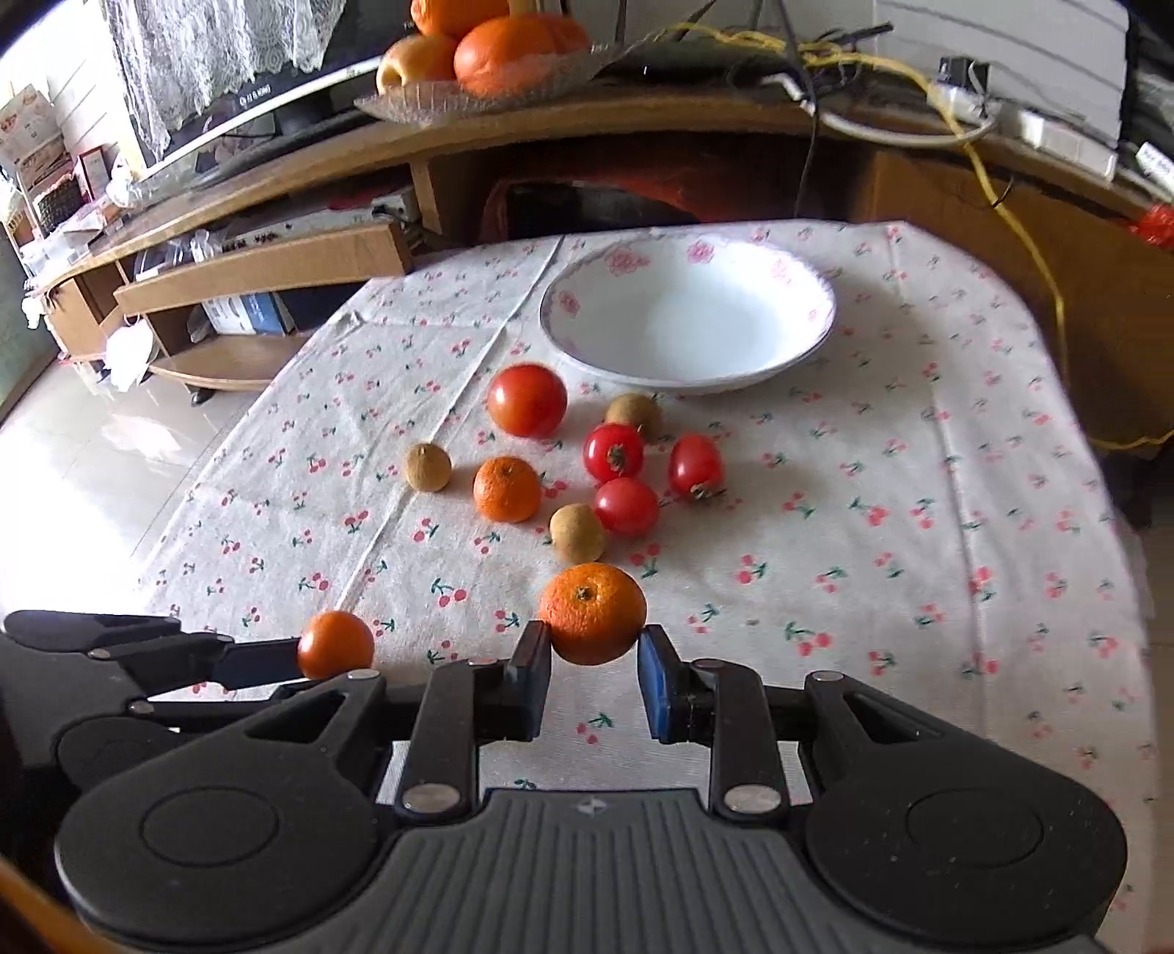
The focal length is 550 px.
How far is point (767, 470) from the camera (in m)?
0.266
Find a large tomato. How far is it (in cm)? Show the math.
Location: (526, 401)
Edges: (490, 386), (564, 414)
Span in the image = √((564 − 490)² + (414 − 386)²) = 79 px
Actual span ≈ 4.3 cm
Distance = focal length × actual span ÷ span in the image = 550 × 4.3 ÷ 79 = 29.9 cm
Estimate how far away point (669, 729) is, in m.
0.098
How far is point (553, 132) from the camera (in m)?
0.374
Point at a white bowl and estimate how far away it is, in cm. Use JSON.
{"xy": [624, 265], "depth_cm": 37.2}
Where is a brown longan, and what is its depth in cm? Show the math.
Location: (427, 467)
Edges: (428, 442), (428, 492)
Span in the image = 492 − 442 = 50 px
Actual span ≈ 2.6 cm
Distance = focal length × actual span ÷ span in the image = 550 × 2.6 ÷ 50 = 28.6 cm
